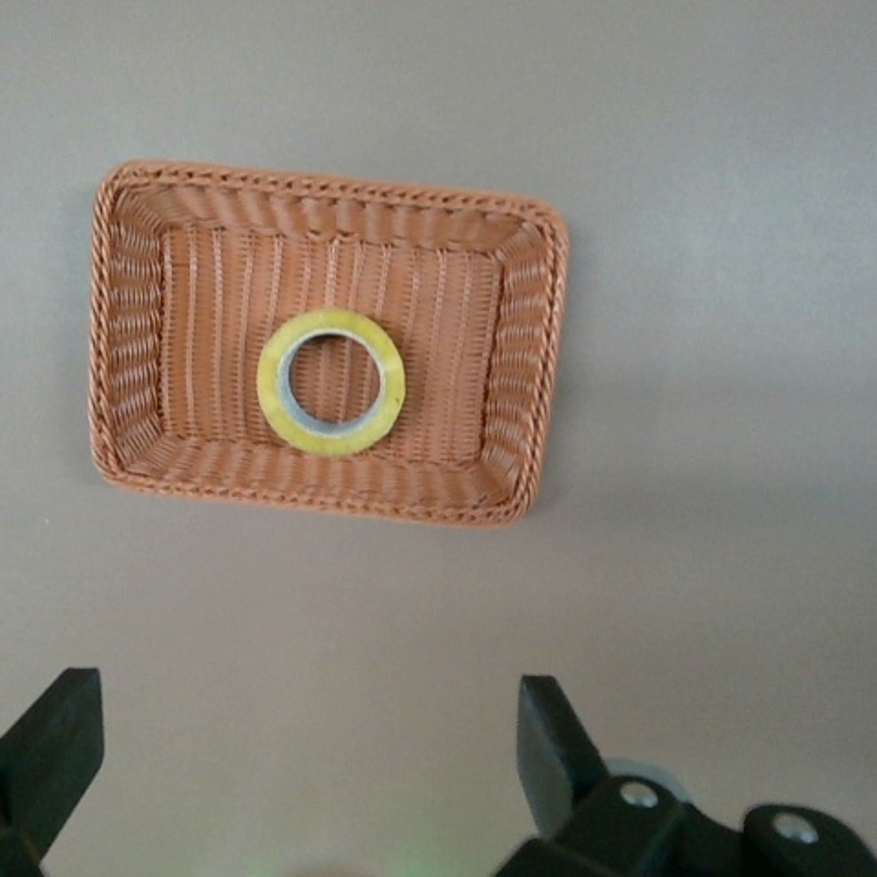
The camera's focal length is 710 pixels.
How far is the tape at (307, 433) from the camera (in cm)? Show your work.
True span ≈ 11.1 cm
Opposite edges: (331, 309), (331, 455)
Span in pixels = 455 - 309 = 146 px
Distance from the camera = focal length * true span / span in pixels = 710 * 11.1 / 146 = 54.0 cm
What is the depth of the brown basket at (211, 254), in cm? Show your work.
True span ≈ 34.4 cm
Opposite edges: (92, 319), (554, 366)
Span in pixels = sqrt((554 - 92)^2 + (366 - 319)^2) = 464 px
Distance from the camera = focal length * true span / span in pixels = 710 * 34.4 / 464 = 52.6 cm
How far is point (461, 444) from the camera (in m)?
0.592
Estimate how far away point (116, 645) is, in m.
0.640
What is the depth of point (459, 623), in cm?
62.8
